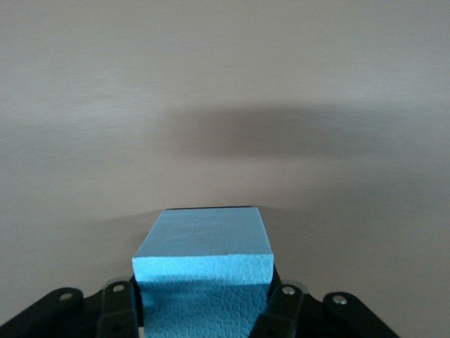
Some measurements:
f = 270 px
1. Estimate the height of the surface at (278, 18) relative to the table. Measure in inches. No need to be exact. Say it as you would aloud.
zero inches
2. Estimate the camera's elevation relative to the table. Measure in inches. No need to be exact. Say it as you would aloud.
seven inches
